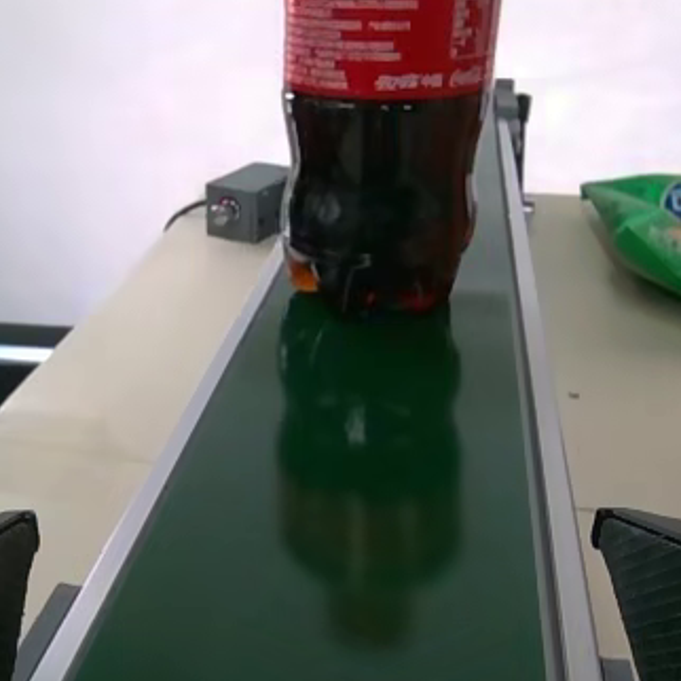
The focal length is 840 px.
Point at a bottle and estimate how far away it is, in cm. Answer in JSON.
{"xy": [394, 22], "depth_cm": 21.3}
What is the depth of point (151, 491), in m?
0.18
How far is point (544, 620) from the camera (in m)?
0.15
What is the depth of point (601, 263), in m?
0.47
